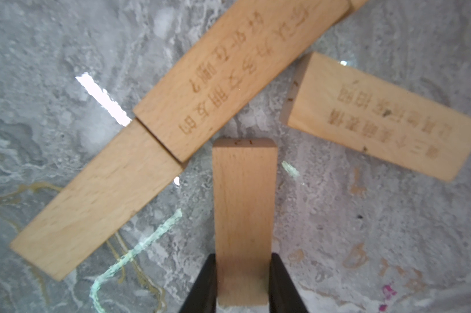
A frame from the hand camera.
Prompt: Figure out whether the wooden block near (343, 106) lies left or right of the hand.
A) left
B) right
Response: B

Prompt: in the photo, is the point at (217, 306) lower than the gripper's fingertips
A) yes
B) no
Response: A

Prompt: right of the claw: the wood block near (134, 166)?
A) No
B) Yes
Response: A

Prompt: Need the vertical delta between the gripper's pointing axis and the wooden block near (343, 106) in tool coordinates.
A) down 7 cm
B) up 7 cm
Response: B

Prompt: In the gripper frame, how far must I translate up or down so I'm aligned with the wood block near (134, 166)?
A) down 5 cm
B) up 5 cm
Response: B

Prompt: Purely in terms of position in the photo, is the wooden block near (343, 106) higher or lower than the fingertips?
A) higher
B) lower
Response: A

